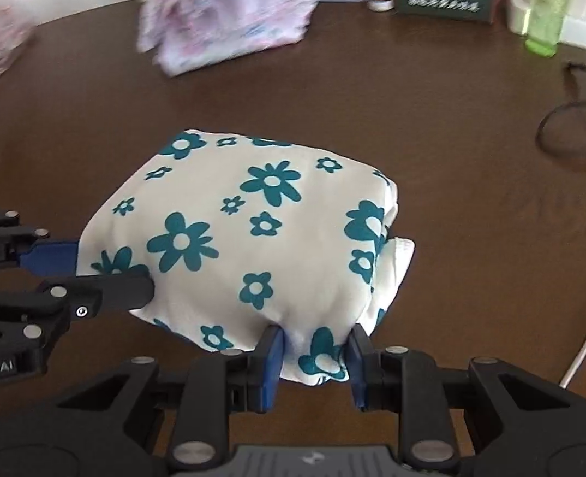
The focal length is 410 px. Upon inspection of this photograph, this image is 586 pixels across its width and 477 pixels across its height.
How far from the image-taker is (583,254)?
0.688 ft

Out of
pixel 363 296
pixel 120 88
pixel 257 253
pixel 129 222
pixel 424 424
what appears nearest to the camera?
pixel 424 424

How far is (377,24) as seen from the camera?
0.37 m

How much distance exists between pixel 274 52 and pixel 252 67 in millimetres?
29

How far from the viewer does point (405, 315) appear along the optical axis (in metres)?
0.21

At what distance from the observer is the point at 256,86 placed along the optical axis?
342 mm

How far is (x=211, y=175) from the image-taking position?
7.50 inches

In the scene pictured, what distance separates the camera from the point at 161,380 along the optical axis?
0.09m

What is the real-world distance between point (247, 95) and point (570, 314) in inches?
11.72

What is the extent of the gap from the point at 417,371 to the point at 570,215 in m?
0.22

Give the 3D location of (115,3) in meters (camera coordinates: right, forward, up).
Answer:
(-0.299, 0.546, 0.384)

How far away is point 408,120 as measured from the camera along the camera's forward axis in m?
0.29

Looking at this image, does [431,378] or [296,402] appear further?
[296,402]

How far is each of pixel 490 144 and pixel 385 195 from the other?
0.504ft

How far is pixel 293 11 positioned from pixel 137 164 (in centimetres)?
20.7

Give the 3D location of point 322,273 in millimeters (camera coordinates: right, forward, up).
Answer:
(10, 139, -12)

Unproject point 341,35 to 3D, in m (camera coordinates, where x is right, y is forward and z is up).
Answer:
(0.046, 0.366, 0.200)

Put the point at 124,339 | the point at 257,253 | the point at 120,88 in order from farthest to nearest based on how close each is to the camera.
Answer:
the point at 120,88
the point at 124,339
the point at 257,253

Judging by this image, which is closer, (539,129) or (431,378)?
(431,378)

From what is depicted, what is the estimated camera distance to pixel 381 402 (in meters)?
0.09

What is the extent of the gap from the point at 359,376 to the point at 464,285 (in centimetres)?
14.3

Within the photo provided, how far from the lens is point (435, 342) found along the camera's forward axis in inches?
8.02

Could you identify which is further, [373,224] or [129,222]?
[129,222]
